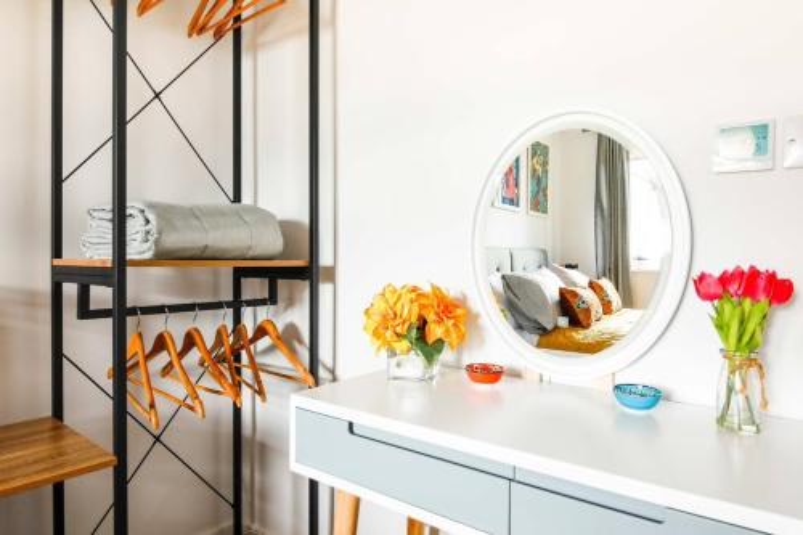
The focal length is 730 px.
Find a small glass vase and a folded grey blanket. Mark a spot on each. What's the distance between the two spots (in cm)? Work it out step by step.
Small glass vase: pixel (741, 392), depth ≈ 113.1 cm
Folded grey blanket: pixel (187, 232), depth ≈ 150.4 cm
Gap across the image ≈ 100.2 cm
Depth gap = 150.4 - 113.1 = 37.3 cm
Straight-line distance = √(gap across the image² + depth gap²) = √(100.2² + 37.3²) = 106.9 cm
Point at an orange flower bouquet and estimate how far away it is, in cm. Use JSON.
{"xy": [415, 328], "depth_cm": 141.7}
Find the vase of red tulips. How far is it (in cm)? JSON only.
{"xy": [742, 339], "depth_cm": 112.8}
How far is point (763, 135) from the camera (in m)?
1.190
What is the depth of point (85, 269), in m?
1.465
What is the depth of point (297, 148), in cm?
187.6
